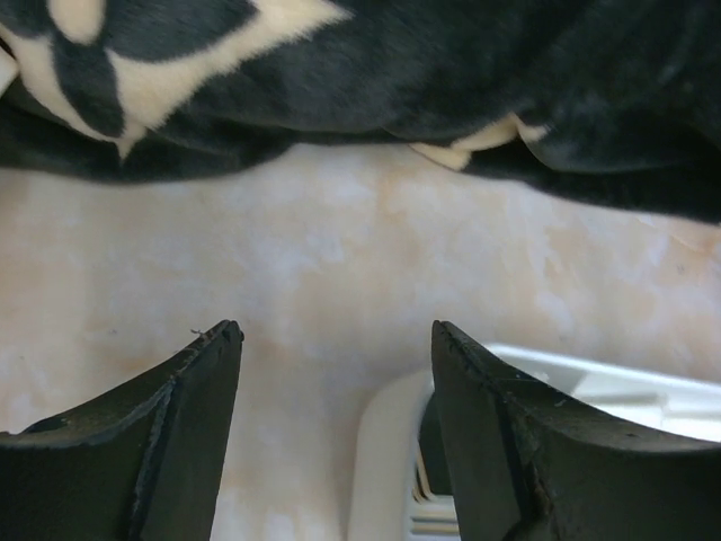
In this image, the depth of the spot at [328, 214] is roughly 25.0 cm.
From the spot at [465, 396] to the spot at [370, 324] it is 12.6 cm.
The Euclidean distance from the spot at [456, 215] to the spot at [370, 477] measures 14.3 cm.
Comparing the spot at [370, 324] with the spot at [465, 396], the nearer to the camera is the spot at [465, 396].
